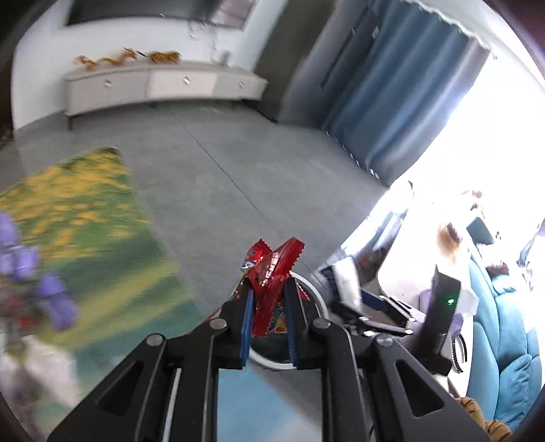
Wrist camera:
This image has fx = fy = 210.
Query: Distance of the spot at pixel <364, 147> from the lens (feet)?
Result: 6.8
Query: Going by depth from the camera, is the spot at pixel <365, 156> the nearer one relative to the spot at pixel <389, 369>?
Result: Nope
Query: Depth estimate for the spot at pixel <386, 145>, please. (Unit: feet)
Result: 6.2
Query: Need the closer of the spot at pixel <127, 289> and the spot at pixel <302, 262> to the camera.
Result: spot at pixel <127, 289>
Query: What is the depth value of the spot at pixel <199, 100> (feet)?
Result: 5.5
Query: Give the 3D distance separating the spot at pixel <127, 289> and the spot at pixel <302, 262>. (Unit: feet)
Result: 2.7
